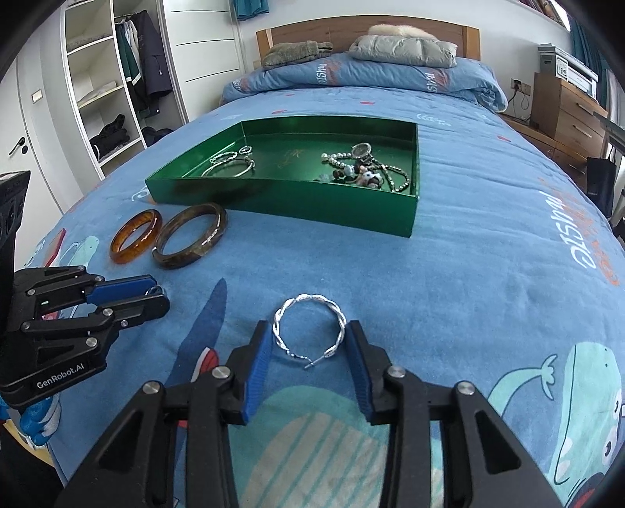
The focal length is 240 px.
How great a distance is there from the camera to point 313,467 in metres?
0.077

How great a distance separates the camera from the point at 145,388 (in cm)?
6.0

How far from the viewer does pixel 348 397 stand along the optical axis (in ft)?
0.320

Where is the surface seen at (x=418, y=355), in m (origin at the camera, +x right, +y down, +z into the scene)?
(0.054, 0.046, 0.105)

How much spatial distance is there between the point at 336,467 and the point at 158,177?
33.4 centimetres

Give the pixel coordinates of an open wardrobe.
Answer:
[113, 86]

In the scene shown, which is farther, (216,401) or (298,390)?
(298,390)

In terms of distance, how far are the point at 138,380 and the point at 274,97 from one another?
40.79 inches

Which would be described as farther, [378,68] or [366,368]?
[378,68]

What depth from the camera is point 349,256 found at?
15.4cm

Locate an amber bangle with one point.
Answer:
(134, 236)

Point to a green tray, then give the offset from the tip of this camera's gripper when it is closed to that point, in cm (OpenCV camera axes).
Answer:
(296, 195), offset (-1.0, -8.6, 4.3)

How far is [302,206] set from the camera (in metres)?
0.178

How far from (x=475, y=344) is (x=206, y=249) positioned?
190mm

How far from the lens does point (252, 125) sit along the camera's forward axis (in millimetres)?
362

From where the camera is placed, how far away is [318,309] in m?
0.131

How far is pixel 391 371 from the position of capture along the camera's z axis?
0.076 metres

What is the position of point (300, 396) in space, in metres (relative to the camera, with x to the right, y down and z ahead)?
(-0.004, 0.063, 0.101)

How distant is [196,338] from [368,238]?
13.0 centimetres

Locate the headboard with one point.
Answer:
(325, 31)

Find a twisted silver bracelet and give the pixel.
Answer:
[308,332]

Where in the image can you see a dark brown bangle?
(189,234)

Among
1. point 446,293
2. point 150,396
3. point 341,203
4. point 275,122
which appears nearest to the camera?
point 150,396
